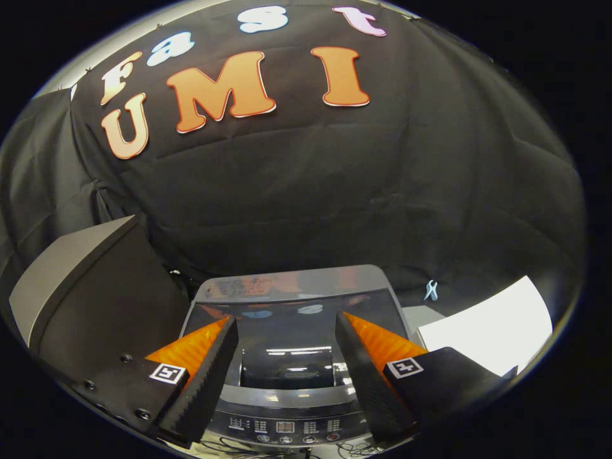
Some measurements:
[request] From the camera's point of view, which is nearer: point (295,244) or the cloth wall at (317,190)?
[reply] cloth wall at (317,190)
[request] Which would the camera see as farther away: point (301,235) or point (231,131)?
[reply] point (301,235)
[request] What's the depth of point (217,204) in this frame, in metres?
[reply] 0.804
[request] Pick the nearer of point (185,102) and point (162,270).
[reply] point (162,270)
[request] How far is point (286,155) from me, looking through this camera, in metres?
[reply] 0.708
